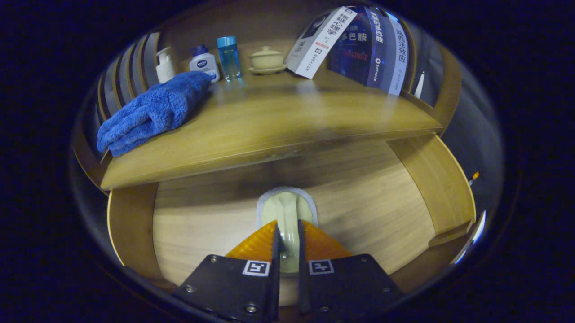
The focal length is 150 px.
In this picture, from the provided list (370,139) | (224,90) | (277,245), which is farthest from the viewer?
(224,90)

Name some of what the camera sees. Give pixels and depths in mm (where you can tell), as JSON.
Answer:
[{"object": "counter", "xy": [269, 125], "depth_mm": 116}, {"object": "drawer", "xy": [359, 197], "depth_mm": 198}, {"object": "plush blue towel", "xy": [150, 112]}]

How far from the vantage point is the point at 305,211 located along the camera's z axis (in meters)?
0.16

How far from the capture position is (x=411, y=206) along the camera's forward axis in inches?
6.98

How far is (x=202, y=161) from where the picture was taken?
0.302ft

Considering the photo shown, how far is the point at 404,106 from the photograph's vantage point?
0.513ft

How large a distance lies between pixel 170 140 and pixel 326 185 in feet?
0.70

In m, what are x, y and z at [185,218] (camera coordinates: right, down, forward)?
(-0.167, 0.092, 0.176)

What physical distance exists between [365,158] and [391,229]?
0.490 feet

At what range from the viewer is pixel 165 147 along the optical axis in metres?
0.10

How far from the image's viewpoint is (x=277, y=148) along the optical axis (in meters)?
0.10

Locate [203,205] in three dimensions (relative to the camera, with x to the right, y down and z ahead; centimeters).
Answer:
(-13.5, 6.7, 19.2)

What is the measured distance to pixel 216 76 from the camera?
238mm

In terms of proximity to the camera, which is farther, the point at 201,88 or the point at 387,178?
the point at 387,178

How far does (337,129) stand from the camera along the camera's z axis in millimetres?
112

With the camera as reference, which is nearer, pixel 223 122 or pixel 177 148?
pixel 177 148

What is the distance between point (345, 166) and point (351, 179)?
0.094ft

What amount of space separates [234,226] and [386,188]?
241 millimetres
